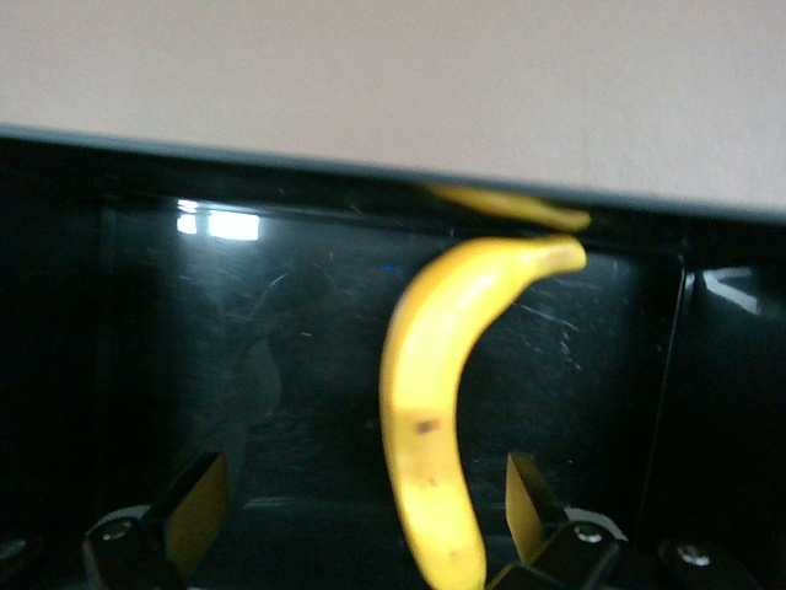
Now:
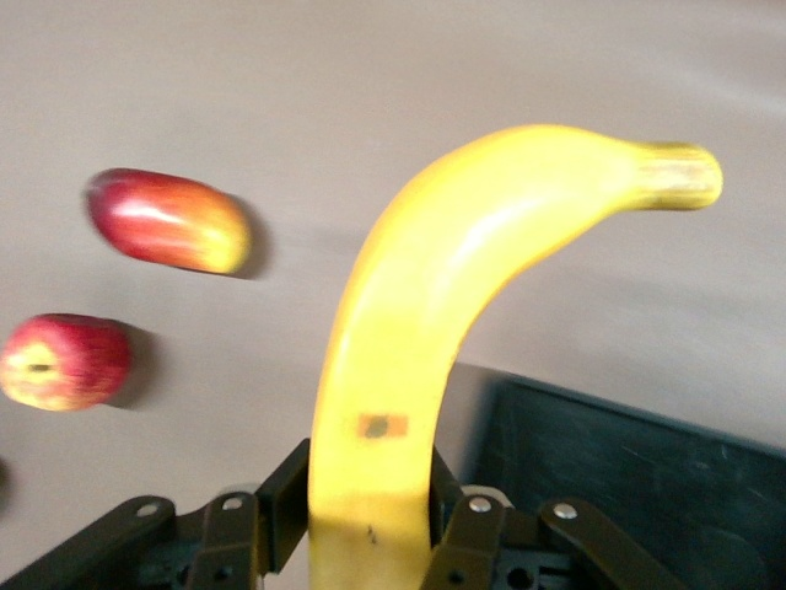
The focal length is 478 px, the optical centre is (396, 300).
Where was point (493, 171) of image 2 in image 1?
moved
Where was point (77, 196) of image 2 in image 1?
out of view
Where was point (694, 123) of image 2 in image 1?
out of view
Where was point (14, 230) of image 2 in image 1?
out of view
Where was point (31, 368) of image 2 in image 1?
out of view
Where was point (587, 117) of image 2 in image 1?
out of view
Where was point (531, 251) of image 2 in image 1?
moved
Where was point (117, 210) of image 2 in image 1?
out of view
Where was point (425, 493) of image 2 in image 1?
moved
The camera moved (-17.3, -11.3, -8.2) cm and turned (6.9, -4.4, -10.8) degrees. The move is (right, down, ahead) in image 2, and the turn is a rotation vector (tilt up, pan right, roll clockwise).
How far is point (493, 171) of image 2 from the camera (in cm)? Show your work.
Same point in image 1: it moved, so can't triangulate
Depth by eye ≈ 11.5 cm
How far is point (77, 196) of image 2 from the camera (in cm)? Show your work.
Same point in image 1: out of view, so can't triangulate
Depth by eye ≈ 38.0 cm
